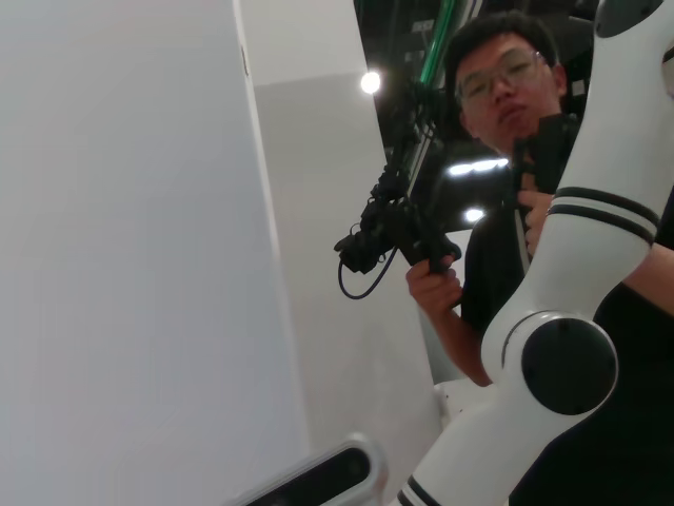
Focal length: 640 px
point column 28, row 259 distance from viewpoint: 29.7in.
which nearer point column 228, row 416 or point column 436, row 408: Point column 228, row 416.
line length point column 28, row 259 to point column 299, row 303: 27.7in.
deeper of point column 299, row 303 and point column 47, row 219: Point column 299, row 303.
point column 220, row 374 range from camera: 28.2in.
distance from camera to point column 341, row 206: 57.4in.
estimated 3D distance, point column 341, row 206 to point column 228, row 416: 32.2in.
